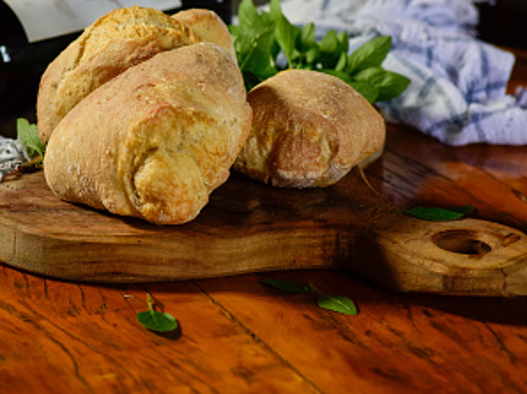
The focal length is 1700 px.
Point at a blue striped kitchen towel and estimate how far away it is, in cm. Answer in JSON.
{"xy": [434, 53], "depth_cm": 114.0}
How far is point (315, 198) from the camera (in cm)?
93.0
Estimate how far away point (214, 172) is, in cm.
88.6
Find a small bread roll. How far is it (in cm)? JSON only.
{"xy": [152, 136], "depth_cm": 86.8}
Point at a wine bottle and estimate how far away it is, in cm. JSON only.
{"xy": [4, 39], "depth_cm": 104.4}
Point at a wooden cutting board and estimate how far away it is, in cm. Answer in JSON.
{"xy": [250, 241], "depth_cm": 88.9}
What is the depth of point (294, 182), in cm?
93.1
